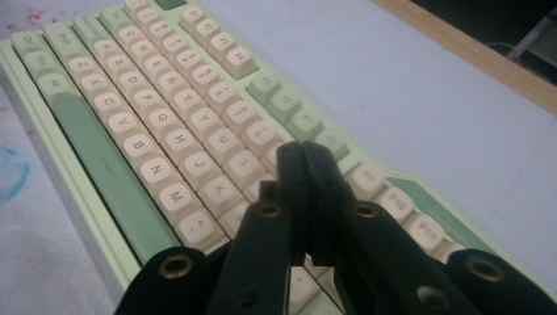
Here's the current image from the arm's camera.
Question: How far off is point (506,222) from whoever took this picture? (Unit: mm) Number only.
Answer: 191

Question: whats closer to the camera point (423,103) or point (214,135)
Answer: point (214,135)

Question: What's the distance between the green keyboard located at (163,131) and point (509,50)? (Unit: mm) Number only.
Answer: 1634

